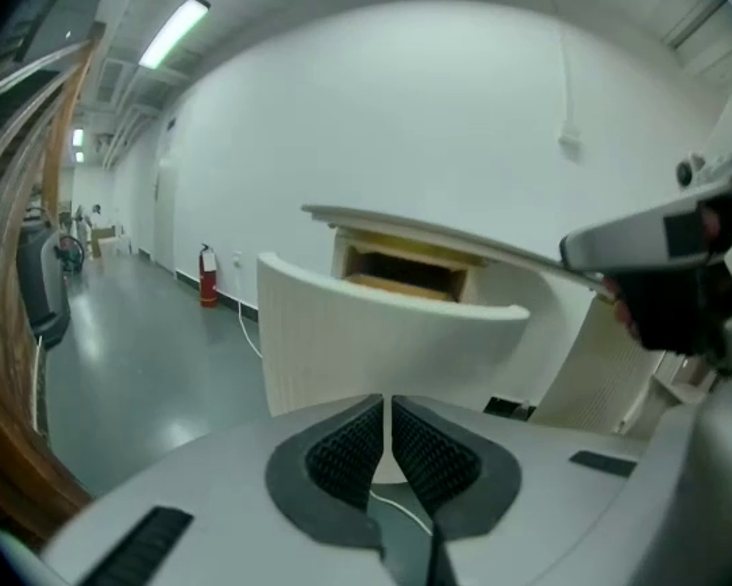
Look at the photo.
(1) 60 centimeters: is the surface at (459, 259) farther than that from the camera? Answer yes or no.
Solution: no
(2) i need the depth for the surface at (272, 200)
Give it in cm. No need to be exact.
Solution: 110 centimeters, roughly.
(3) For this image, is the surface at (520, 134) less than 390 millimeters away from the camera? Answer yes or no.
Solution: no
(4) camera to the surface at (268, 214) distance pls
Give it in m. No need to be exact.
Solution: 1.13 meters from the camera.
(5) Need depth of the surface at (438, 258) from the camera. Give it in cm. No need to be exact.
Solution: Looks like 33 centimeters.
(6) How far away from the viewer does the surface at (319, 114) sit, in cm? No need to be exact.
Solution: 89 centimeters or so.
